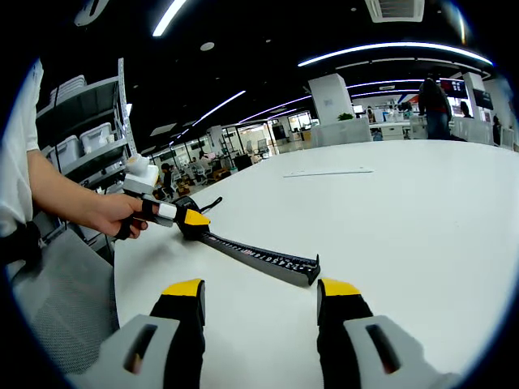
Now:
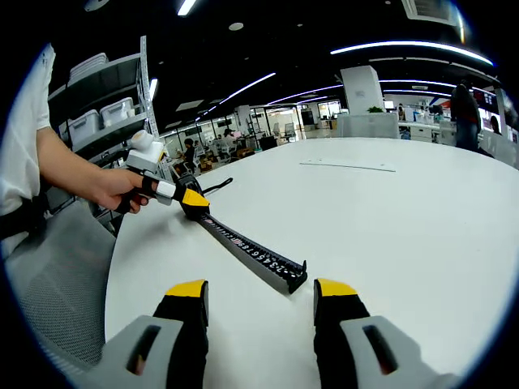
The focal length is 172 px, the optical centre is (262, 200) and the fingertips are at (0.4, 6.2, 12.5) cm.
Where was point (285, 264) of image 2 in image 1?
[299, 262]
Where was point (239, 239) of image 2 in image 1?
[249, 249]
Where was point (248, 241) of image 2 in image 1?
[258, 249]
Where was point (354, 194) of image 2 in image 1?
[341, 196]
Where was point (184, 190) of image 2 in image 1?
[185, 210]
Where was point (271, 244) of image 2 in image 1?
[279, 249]
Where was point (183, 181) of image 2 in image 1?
[181, 202]
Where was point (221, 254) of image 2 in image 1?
[234, 266]
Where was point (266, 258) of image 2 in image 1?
[280, 260]
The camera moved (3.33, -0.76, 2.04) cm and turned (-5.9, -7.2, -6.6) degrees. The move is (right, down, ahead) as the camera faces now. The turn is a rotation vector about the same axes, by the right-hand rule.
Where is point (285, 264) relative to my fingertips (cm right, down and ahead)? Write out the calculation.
Match in image 1: (299, 262)
Lens distortion: small
Corrected for the turn = (299, 262) rotated by (5.9, 7.2, 6.6) degrees = (314, 249)
Shift in x = 314 - 285 = 29 px
Pixels from centre = 314 - 262 = 52 px
Depth = (focal length * move right - pixels from centre * move ahead) / shift = (172 * 3.33 - 52 * 2.04) / 29 = (572.76 - 106.08) / 29 = 466.68 / 29 = 16.1 cm
Right of the camera: about 2.3 cm
Down from the camera: about 6.4 cm
From the fingertips = (right, down, depth) - fingertips = (2.3, 6.4, 16.1) - (0.4, 6.2, 12.5) = (1.9, 0.2, 3.6) cm
Would the fingertips close on that exact spot? no
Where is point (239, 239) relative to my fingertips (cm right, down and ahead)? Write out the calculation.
Match in image 1: (249, 249)
Lens distortion: small
Corrected for the turn = (249, 249) rotated by (5.9, 7.2, 6.6) degrees = (266, 230)
Shift in x = 266 - 239 = 27 px
Pixels from centre = 266 - 262 = 4 px
Depth = (focal length * move right - pixels from centre * move ahead) / shift = (172 * 3.33 - 4 * 2.04) / 27 = (572.76 - 8.16) / 27 = 564.6 / 27 = 20.9 cm
Right of the camera: about -2.8 cm
Down from the camera: about 4.9 cm
From the fingertips = (right, down, depth) - fingertips = (-2.8, 4.9, 20.9) - (0.4, 6.2, 12.5) = (-3.2, -1.3, 8.4) cm
Would the fingertips close on that exact spot? no
